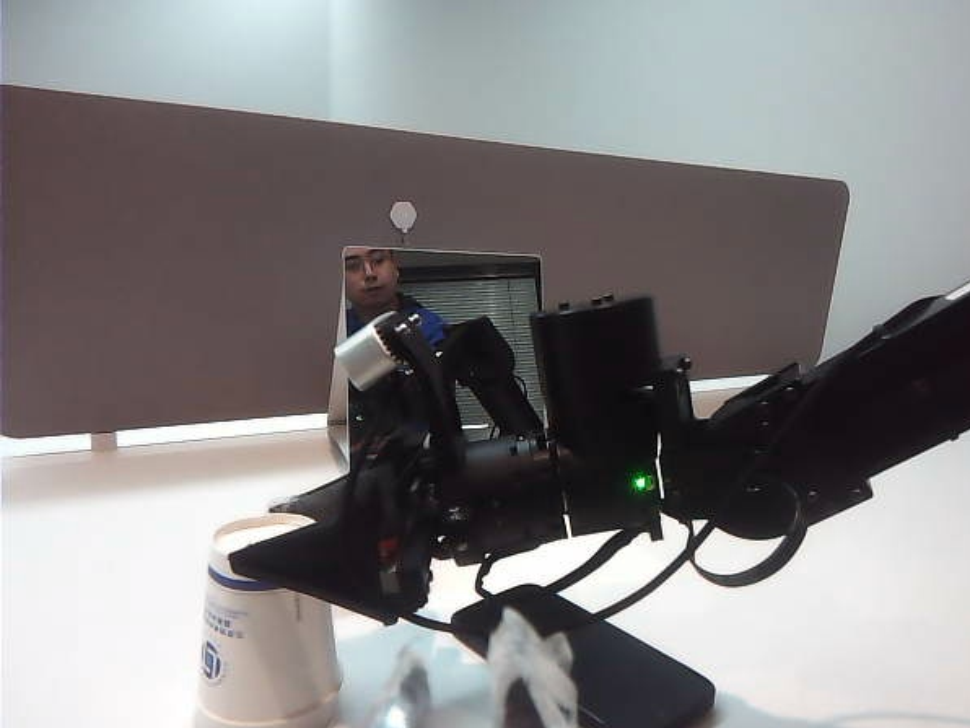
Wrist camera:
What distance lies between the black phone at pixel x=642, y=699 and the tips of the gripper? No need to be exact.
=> The gap is 35 cm.
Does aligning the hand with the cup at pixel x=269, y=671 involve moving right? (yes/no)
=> No
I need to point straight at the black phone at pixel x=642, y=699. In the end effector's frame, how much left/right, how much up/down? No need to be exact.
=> It's 7 cm right and 27 cm down.
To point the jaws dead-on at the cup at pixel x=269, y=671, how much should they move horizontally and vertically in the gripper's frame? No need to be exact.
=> The gripper should go 12 cm left and 21 cm down.
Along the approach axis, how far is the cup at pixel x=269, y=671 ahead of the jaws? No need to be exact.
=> Around 18 cm forward.
